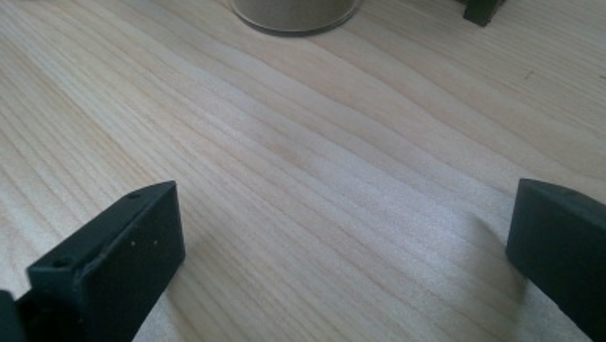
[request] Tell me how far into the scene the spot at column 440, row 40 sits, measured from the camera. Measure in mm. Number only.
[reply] 147
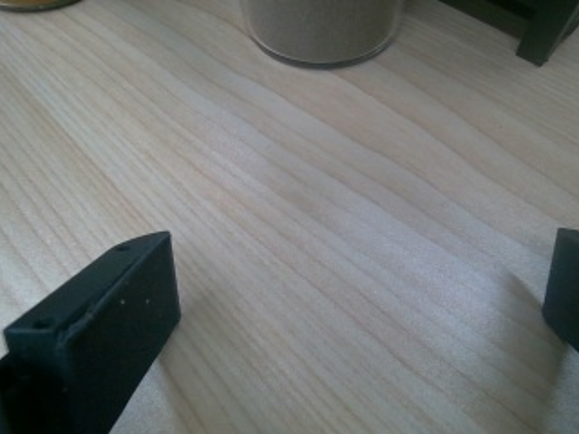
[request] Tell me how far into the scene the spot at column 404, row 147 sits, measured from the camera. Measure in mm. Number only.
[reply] 124
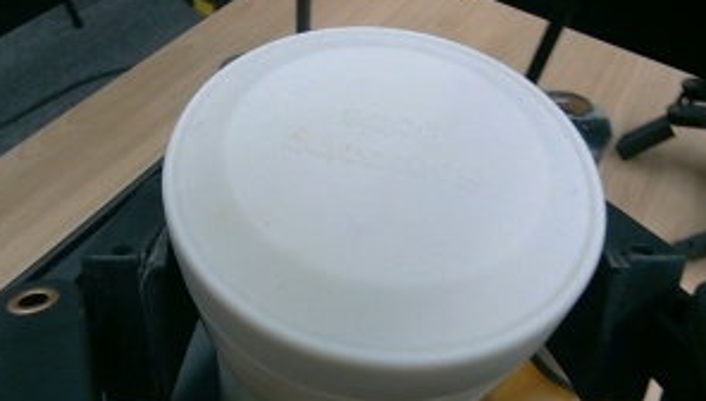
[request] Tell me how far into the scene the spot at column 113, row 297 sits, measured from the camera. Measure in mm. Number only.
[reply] 75
